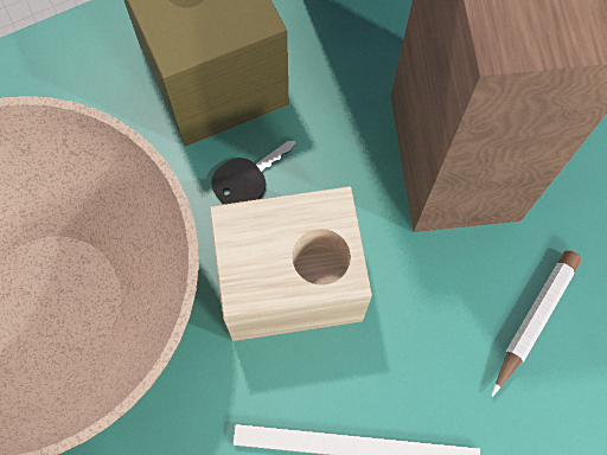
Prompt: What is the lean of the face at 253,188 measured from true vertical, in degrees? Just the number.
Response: 90

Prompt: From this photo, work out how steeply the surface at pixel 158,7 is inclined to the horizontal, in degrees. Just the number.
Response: 0

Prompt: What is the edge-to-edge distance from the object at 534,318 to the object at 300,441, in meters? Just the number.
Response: 0.026

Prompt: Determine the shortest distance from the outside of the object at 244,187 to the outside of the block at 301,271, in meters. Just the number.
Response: 0.017

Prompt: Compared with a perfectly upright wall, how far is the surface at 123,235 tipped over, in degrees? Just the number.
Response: 41

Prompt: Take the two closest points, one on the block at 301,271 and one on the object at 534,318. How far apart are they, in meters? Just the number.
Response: 0.071

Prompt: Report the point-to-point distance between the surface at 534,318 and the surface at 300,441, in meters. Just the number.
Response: 0.131

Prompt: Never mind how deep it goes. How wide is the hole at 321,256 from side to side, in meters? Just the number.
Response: 0.027

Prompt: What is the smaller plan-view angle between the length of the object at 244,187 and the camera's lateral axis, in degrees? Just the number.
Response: 39

